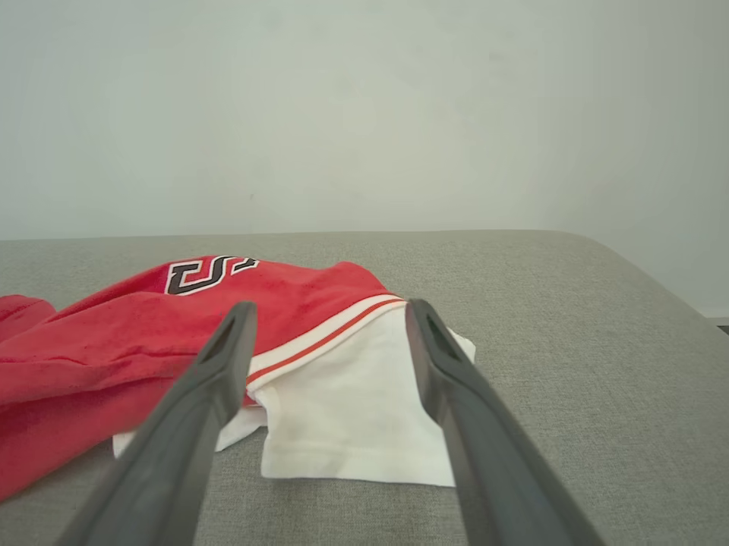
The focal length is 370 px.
Along the optical axis, the point at (694, 144) is offset behind the point at (146, 480) by 23.1 inches.
distance from the point at (150, 195) to the sleeve at (351, 410) is roughly 23.6 inches
Taking depth into account, the point at (59, 54) and the point at (694, 144) are 40.1 inches apart.
Between the sleeve at (351, 410) and the point at (150, 195), the nearer to the camera turns out to be the sleeve at (351, 410).
